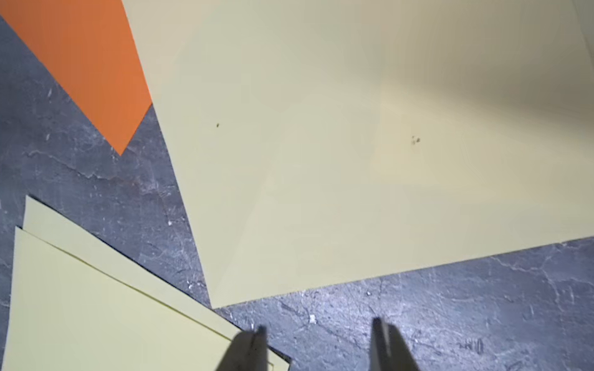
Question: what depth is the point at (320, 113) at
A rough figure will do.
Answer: Around 18 cm.

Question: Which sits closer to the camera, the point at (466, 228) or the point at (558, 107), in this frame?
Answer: The point at (558, 107) is nearer.

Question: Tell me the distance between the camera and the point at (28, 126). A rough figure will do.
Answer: Roughly 26 cm.

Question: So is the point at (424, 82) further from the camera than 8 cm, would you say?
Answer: Yes.

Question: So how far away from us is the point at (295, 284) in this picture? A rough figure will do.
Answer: Around 21 cm.

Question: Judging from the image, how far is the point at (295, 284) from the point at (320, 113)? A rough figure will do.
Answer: Best guess: 8 cm.

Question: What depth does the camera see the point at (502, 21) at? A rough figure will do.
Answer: It's roughly 15 cm from the lens.

